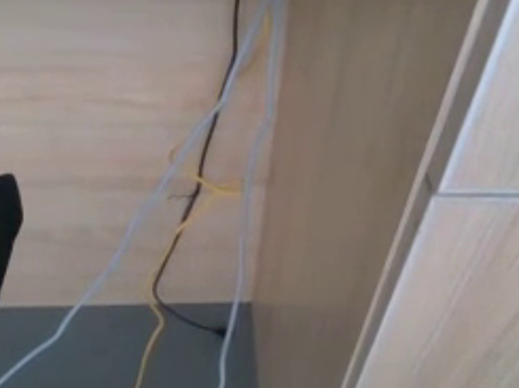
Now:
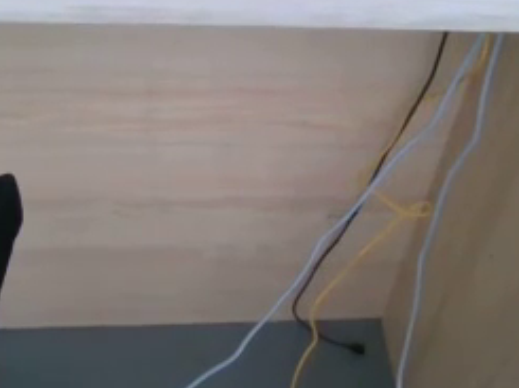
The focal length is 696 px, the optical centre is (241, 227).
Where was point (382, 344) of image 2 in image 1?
[249, 327]
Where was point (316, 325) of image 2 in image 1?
[183, 308]
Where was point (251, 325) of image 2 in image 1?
[117, 307]
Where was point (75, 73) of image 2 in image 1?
out of view
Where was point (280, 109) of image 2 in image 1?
[90, 85]
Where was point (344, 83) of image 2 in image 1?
[148, 59]
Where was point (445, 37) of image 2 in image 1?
[239, 11]
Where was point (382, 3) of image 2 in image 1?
out of view
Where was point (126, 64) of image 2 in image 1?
out of view
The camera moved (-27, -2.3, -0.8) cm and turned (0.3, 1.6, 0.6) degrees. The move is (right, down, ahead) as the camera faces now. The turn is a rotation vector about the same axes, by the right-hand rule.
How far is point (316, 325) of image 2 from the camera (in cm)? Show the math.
Match in image 1: (183, 308)
Lens distortion: small
With the camera's turn undone = (183, 308) rotated by (-0.3, -1.6, -0.6) degrees = (164, 313)
Parallax in x = 164 - 316 = -152 px
Pixels from centre = 164 - 241 = -77 px
Depth = (focal length * move right - pixels from centre * move ahead) / parallax = (696 * (-27) - (-77) * (-0.8)) / (-152) = (-18792 - 61.6) / (-152) = -18853.6 / (-152) = 124.0 cm
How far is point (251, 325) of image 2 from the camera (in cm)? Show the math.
Match in image 1: (117, 307)
Lens distortion: small
With the camera's turn undone = (117, 307) rotated by (-0.3, -1.6, -0.6) degrees = (98, 313)
Parallax in x = 98 - 251 = -153 px
Pixels from centre = 98 - 241 = -143 px
Depth = (focal length * move right - pixels from centre * move ahead) / parallax = (696 * (-27) - (-143) * (-0.8)) / (-153) = (-18792 - 114.4) / (-153) = -18906.4 / (-153) = 123.6 cm
